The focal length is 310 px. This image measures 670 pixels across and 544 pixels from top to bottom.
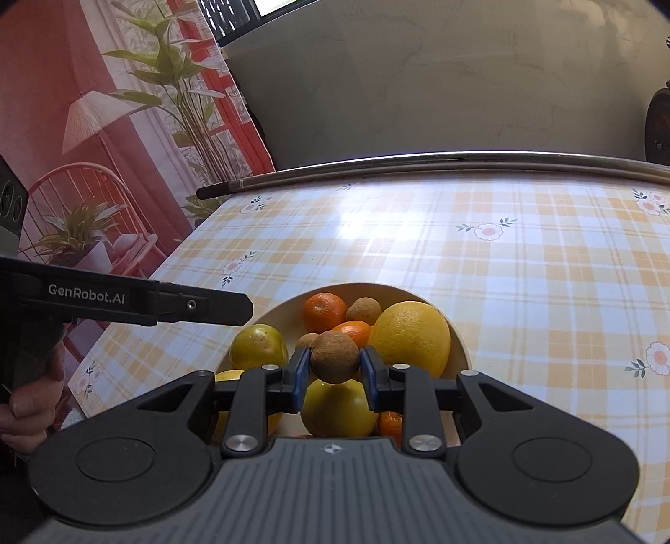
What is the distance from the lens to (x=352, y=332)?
21.6 cm

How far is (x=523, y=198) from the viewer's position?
1.040ft

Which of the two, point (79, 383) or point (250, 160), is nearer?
point (79, 383)

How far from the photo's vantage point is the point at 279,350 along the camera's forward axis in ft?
0.751

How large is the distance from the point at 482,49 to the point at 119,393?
58.92 inches

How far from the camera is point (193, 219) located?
89.8 cm

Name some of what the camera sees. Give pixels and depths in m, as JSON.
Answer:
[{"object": "brown kiwi-like fruit", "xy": [334, 357], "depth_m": 0.133}, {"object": "yellow-green apple-like fruit", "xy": [339, 408], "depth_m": 0.153}]

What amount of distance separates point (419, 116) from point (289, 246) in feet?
3.926

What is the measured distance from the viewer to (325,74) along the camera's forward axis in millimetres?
1284

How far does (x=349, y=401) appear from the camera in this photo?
155 millimetres

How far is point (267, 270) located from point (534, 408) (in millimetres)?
341

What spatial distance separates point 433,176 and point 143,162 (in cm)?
76.8

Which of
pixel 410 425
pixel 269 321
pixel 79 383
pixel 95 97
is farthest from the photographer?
pixel 95 97

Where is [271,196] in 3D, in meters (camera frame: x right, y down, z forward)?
(-0.112, -0.147, 0.553)

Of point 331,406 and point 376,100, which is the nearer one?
point 331,406

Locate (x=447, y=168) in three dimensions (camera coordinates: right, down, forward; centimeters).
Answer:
(16.8, -15.7, 41.6)

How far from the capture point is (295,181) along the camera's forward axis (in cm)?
55.3

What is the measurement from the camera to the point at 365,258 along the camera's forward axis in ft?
1.082
